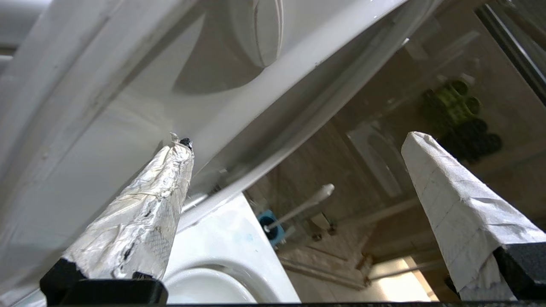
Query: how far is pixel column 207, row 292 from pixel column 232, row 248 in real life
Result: 8.0 centimeters
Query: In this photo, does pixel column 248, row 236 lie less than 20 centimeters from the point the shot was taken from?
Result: Nope
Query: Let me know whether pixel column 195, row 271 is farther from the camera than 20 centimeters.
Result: Yep
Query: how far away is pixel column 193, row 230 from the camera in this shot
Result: 41.4 centimeters
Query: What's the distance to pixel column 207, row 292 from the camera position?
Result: 38.3 centimeters
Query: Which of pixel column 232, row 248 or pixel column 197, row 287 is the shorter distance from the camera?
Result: Pixel column 197, row 287
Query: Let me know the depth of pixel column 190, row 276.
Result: 37.8 centimeters
